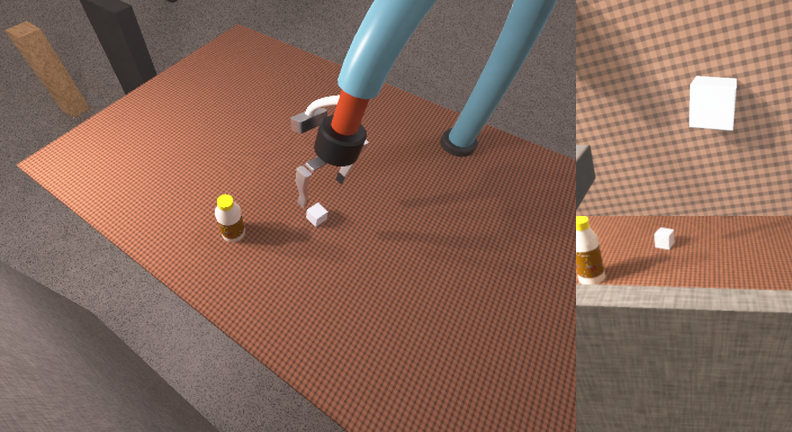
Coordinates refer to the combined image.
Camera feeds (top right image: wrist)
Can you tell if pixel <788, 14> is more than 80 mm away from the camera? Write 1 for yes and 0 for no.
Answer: 1
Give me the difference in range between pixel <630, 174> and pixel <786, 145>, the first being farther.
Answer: 39 mm.
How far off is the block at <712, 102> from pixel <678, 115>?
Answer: 51 mm.
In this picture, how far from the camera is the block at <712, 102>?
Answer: 190 mm.
